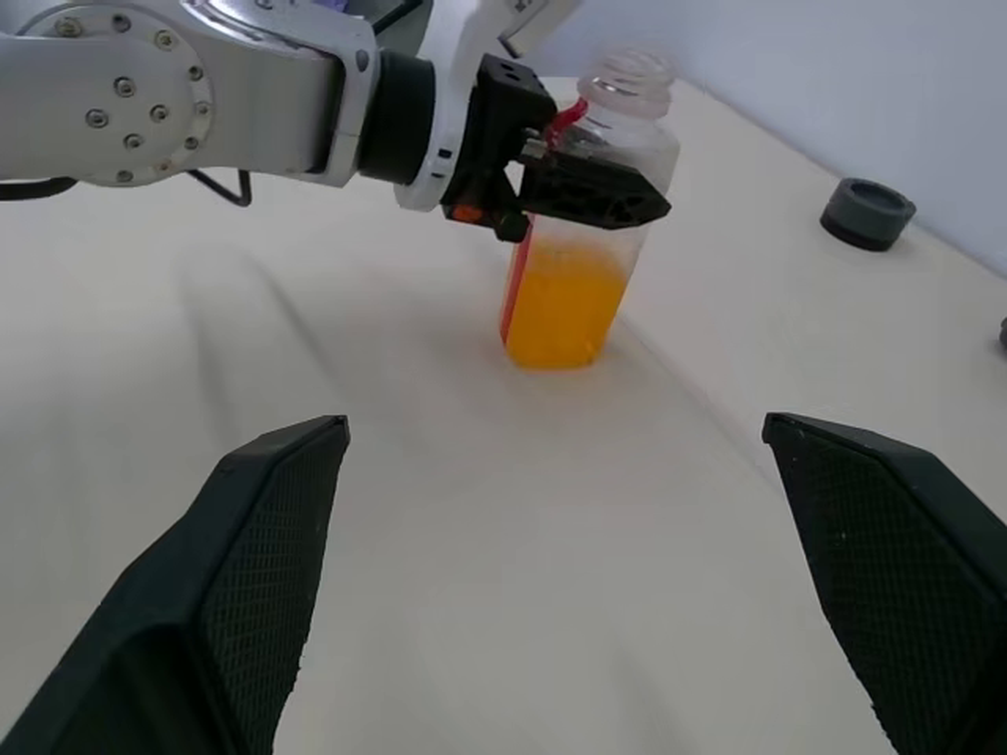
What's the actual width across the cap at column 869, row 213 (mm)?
about 57 millimeters

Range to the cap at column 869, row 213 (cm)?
about 47.9 centimeters

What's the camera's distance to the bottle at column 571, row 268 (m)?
about 0.288 meters

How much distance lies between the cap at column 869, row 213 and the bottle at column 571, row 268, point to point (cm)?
about 33.1 centimeters

